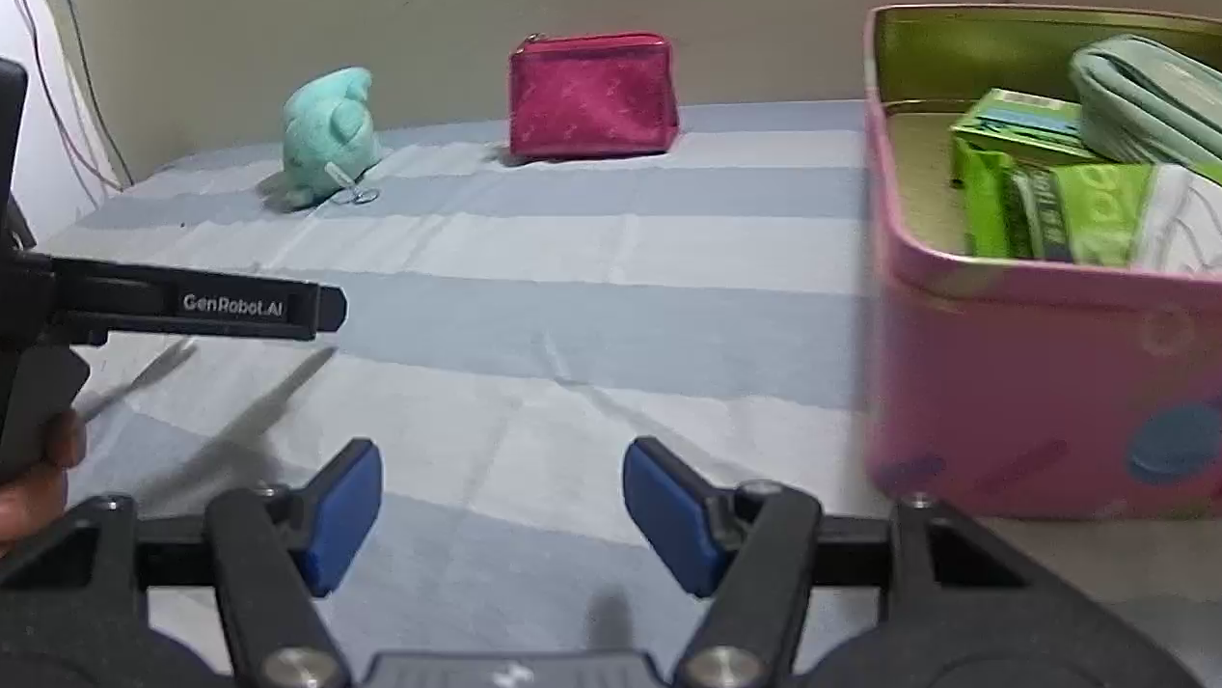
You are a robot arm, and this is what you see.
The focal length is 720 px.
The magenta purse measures ten centimetres across.
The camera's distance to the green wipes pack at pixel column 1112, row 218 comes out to sixteen centimetres.
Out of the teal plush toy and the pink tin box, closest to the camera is the pink tin box.
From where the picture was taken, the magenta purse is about forty-two centimetres away.
